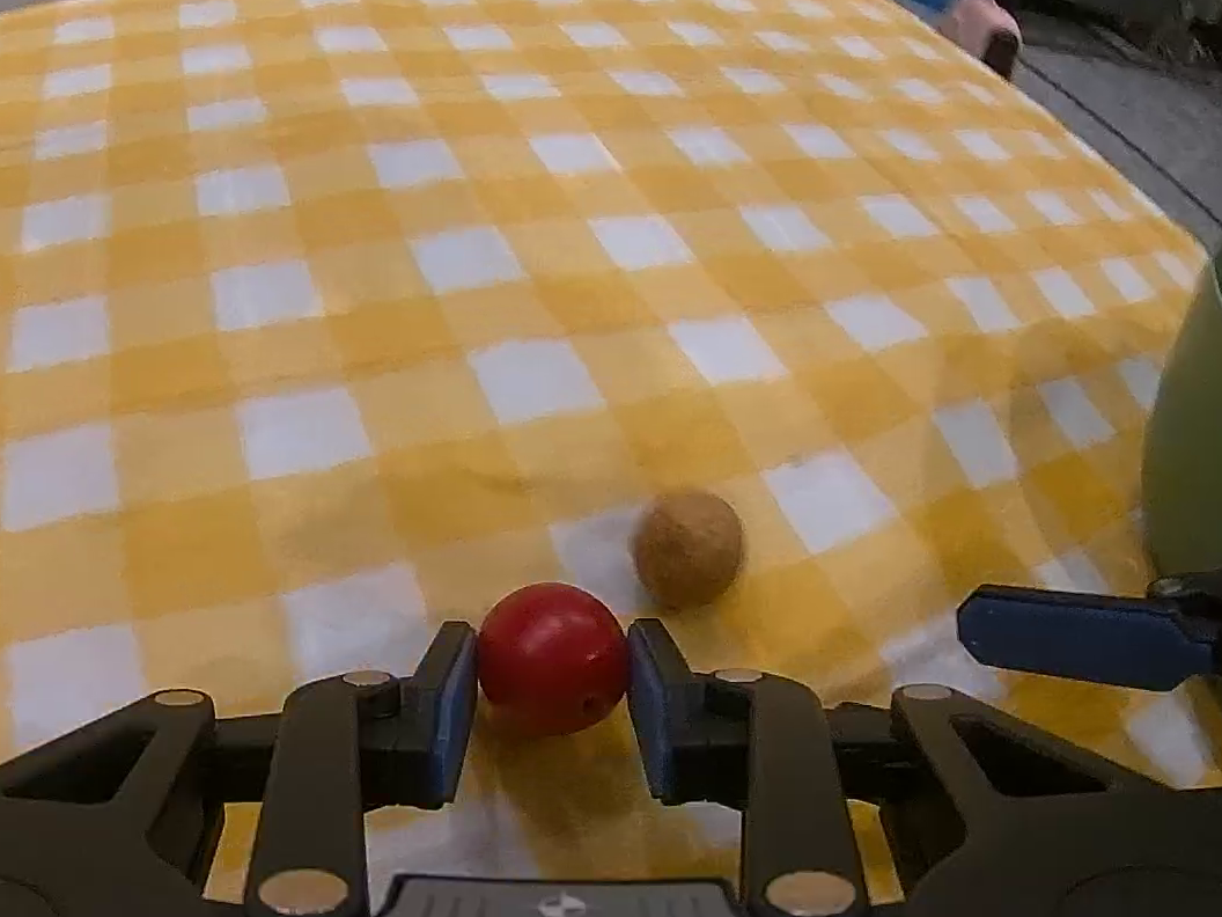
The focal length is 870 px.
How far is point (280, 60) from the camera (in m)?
0.346
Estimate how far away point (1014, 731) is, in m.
0.084
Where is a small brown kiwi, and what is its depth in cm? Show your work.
Position in the image: (687, 538)
Opposite edges: (687, 491), (687, 607)
Apparent span = 607 - 491 = 116 px
Physical span: about 2.7 cm
Distance = focal length * physical span / apparent span = 870 * 2.7 / 116 = 20.2 cm
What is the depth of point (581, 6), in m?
0.438
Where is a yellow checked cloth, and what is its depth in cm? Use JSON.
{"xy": [83, 356], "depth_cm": 21.7}
